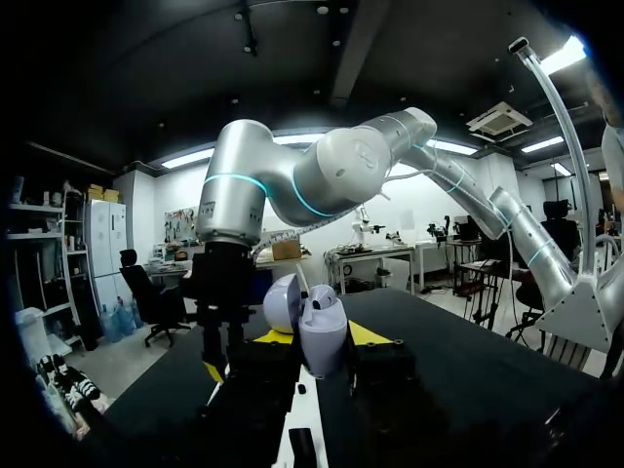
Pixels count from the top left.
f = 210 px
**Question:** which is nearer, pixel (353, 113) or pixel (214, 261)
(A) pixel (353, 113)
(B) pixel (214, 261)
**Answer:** (B)

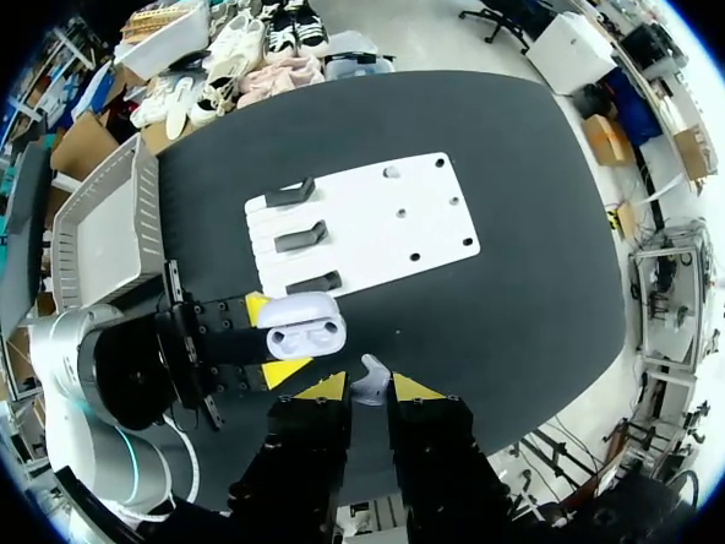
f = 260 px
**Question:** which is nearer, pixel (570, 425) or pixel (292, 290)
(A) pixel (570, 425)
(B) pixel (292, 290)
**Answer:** (B)

